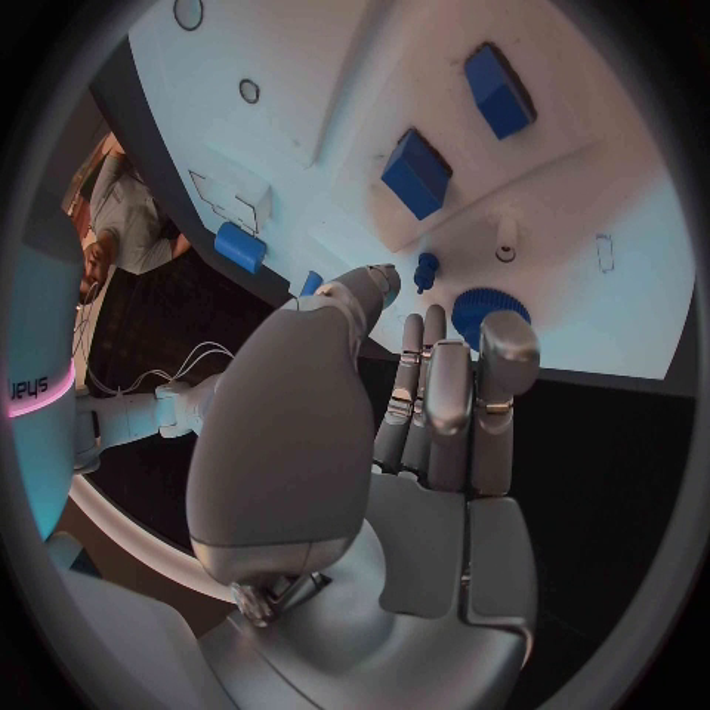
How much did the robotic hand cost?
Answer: Can't tell from the photo
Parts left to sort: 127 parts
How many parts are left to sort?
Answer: 127 parts
what depth is pixel x=506, y=221 at
(Unit: centimeters) Number only.
Answer: 6.9
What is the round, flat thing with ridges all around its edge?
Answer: A blue gear
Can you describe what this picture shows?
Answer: A grey robotic hand reaches toward a white surface holding several blue parts, with a person visible in the background on the left.
How far is the small blue peg @ x=425, y=269 located from pixel x=369, y=230 in centimeters? Number only.
Answer: 4.2
Guess how far pixel x=369, y=241 is from the lens. (Unit: centimeters) Number only.
Answer: 13.8
